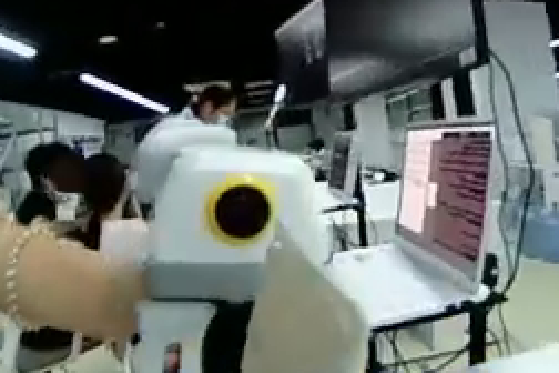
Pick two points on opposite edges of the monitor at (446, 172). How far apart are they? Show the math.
Physical size ≈ 22.1 cm
Edge pixels: (438, 261), (451, 122)
Apparent size = √((451 - 438)² + (261 - 122)²) = 140 px
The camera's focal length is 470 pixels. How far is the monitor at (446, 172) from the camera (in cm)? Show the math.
Depth = focal length × physical size / apparent size = 470 × 22.1 / 140 = 74.2 cm
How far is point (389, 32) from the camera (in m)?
0.64
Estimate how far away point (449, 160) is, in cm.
69.8
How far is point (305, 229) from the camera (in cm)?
18.3
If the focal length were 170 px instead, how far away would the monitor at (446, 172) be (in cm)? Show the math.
Depth = focal length × physical size / apparent size = 170 × 22.1 / 140 = 26.8 cm
